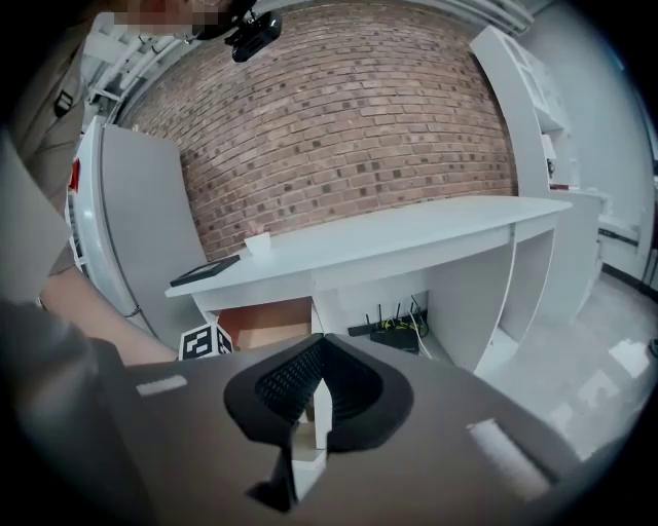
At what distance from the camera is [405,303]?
0.844 m

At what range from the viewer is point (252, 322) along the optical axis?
16.47 inches

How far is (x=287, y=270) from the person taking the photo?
223 mm

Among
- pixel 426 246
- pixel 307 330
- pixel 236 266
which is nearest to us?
pixel 426 246

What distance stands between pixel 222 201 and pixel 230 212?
8.1cm

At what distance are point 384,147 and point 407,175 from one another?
0.180 meters

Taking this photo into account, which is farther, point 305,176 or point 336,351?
point 305,176

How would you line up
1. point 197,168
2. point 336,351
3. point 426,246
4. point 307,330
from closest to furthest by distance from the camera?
1. point 336,351
2. point 426,246
3. point 307,330
4. point 197,168

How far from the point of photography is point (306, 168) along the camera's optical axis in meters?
0.687

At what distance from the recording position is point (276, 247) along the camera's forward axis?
0.420 metres

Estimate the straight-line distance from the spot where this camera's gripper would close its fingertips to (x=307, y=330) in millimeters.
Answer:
313

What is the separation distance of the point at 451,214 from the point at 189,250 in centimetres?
112.1

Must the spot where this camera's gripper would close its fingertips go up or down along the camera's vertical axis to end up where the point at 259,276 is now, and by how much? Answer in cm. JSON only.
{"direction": "up", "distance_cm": 3.0}

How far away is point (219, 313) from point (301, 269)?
31.7cm

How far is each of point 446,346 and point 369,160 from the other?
1006mm

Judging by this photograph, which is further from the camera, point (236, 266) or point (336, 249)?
point (236, 266)

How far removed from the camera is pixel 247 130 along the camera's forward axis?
2.024 ft

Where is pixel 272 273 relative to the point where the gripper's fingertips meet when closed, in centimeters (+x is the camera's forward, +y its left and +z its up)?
(11.7, 7.5, 3.5)

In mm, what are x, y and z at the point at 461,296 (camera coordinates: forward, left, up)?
(497, -524, -138)

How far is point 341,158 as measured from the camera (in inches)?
26.16

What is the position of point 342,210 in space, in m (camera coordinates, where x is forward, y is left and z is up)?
(0.746, -0.073, 0.255)

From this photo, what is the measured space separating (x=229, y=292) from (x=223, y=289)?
16mm

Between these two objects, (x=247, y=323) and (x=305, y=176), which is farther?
(x=305, y=176)

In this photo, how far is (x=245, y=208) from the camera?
2.479 feet

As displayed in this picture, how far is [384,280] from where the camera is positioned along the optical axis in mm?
798

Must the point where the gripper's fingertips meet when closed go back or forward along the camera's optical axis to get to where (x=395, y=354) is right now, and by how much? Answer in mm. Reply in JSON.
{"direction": "back", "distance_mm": 32}

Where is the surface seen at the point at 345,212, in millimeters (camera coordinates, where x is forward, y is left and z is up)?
(749, -88, 245)
